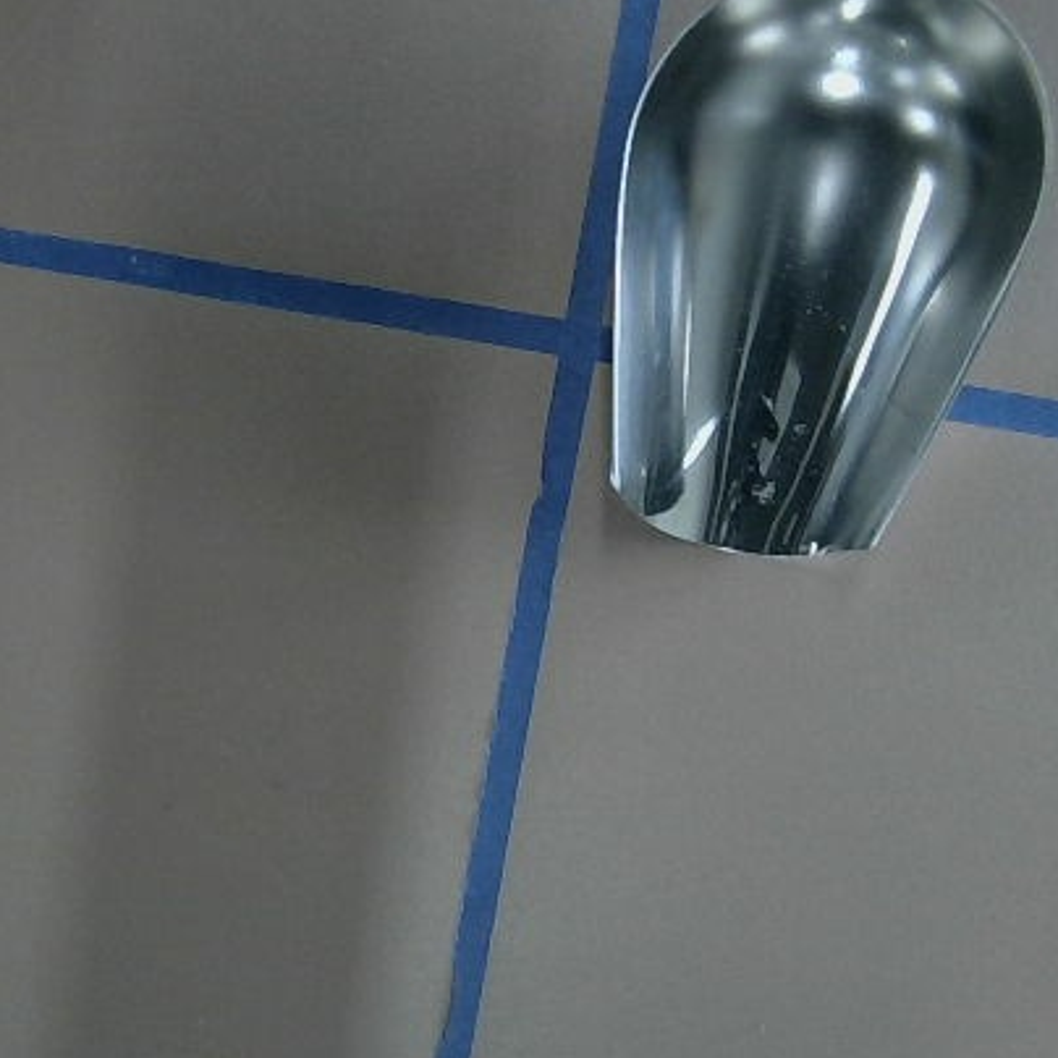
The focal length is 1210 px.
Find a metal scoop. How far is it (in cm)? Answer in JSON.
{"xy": [818, 299], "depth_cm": 30.1}
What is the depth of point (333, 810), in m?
0.348
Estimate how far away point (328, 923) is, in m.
0.351
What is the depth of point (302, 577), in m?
0.344
